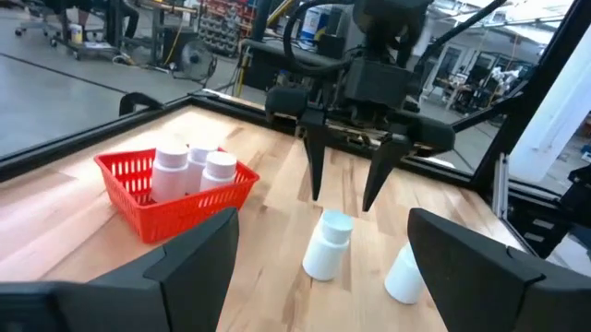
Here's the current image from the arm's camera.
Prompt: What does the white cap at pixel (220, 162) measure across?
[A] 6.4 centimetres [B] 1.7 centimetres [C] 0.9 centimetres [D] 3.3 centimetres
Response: [D]

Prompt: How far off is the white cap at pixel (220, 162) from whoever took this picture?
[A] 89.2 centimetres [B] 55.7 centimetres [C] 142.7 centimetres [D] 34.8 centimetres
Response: [D]

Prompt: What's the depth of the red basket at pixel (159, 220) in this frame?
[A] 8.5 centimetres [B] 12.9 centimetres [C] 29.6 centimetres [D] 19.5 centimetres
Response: [C]

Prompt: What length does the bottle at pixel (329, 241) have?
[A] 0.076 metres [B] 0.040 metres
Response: [A]

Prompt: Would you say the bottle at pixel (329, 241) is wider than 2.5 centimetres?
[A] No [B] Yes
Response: [B]

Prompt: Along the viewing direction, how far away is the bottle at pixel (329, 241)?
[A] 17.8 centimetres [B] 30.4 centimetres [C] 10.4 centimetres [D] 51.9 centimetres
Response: [B]

